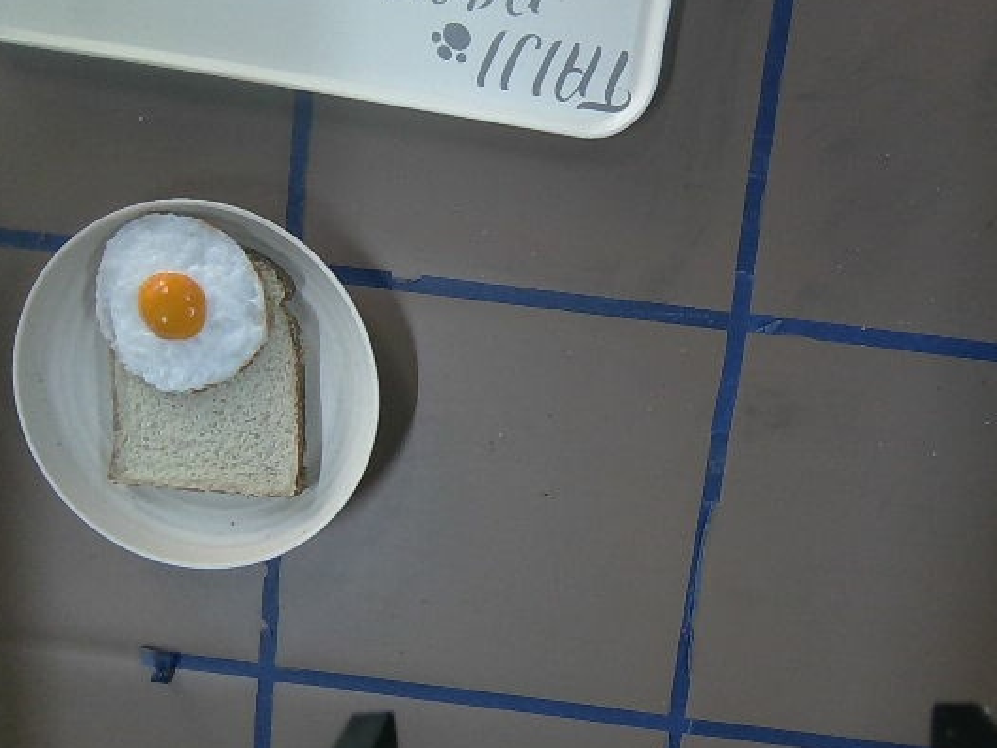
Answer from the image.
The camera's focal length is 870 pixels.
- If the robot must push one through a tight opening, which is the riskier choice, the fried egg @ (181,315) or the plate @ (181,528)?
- The plate
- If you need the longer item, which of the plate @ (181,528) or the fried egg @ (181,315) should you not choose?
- The fried egg
